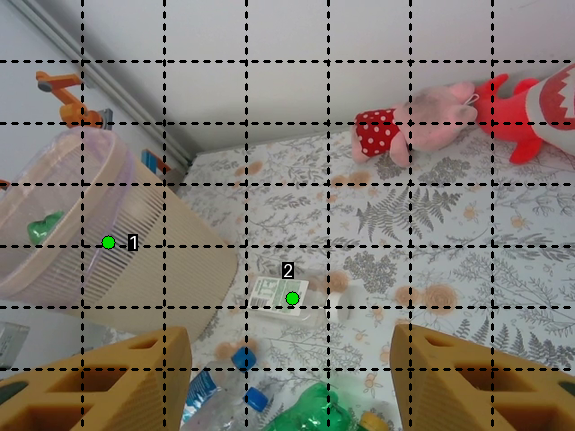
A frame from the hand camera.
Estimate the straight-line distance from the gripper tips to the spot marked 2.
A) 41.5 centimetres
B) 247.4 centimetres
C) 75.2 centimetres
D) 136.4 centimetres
A
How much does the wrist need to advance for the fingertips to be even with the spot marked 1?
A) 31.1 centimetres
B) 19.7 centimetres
A
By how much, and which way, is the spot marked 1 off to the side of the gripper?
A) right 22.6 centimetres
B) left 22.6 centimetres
B
